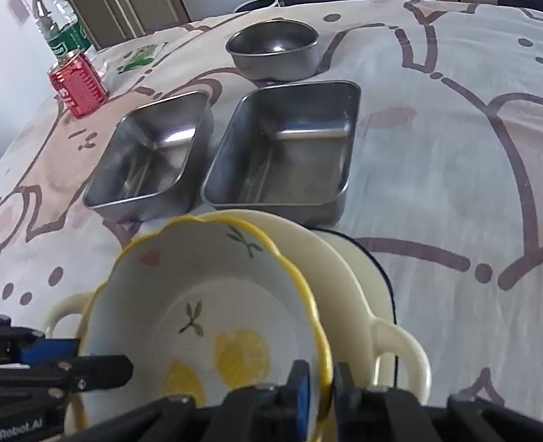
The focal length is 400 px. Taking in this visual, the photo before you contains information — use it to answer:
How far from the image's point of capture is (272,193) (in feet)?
1.070

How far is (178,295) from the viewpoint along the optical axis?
0.653 ft

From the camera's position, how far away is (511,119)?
307 millimetres

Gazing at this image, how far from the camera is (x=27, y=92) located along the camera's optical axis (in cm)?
102.5

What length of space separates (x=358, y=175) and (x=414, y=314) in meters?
0.127

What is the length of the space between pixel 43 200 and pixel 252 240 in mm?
396

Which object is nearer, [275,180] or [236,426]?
[236,426]

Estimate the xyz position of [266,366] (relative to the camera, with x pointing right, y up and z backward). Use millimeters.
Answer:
(-3, -63, -166)

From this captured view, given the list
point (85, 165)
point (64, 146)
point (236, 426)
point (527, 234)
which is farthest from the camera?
point (64, 146)

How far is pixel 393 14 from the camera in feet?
1.547

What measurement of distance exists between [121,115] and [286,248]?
41.1cm

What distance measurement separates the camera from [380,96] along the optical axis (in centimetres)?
36.8

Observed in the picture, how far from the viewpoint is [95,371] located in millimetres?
170

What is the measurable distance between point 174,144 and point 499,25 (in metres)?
0.427

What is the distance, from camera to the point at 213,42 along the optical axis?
0.556m

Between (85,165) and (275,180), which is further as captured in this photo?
(85,165)

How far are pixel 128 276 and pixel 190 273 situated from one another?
0.034 meters

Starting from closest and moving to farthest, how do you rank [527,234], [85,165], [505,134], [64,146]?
[527,234]
[505,134]
[85,165]
[64,146]

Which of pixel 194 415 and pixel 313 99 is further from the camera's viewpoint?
pixel 313 99

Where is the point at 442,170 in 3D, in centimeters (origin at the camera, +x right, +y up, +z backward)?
(13.4, 4.3, -29.2)

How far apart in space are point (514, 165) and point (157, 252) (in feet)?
0.894

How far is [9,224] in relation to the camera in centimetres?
44.8

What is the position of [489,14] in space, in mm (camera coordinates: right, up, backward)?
(282, 298, -431)
